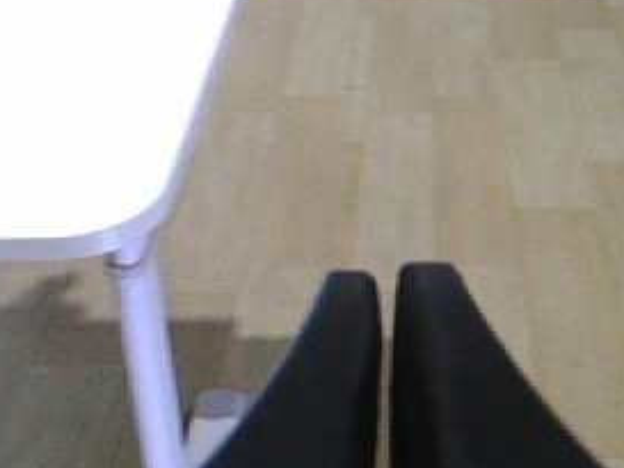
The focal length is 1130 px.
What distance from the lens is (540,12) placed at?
2.281m

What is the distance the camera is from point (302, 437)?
8.7 cm

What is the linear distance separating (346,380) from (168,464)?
3.317ft

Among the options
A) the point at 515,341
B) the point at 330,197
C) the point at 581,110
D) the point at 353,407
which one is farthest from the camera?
the point at 581,110

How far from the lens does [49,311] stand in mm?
1578

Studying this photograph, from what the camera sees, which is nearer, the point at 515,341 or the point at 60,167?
the point at 60,167

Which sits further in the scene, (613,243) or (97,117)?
(613,243)

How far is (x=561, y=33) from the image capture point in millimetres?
2197

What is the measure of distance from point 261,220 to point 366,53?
0.563 metres

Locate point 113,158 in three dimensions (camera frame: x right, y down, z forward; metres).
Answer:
(-0.116, -0.045, 0.674)

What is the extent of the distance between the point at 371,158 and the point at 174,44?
1094mm

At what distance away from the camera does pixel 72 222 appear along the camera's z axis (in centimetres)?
62.9

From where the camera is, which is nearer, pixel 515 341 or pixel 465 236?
pixel 515 341

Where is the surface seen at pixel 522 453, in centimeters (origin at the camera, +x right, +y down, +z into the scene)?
(1.5, 1.5, 8.3)

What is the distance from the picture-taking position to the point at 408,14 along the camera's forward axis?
2.297 meters

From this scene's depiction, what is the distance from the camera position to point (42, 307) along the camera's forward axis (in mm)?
1583

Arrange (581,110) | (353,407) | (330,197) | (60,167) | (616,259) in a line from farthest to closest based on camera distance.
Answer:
(581,110)
(330,197)
(616,259)
(60,167)
(353,407)

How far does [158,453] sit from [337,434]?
1.007 meters

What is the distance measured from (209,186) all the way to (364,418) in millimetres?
1743

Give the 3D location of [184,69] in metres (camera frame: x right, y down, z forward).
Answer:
(-0.085, -0.109, 0.752)

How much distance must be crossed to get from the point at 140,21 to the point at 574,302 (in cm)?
91.2

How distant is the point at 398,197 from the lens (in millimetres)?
1768

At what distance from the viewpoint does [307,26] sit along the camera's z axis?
227.7 centimetres
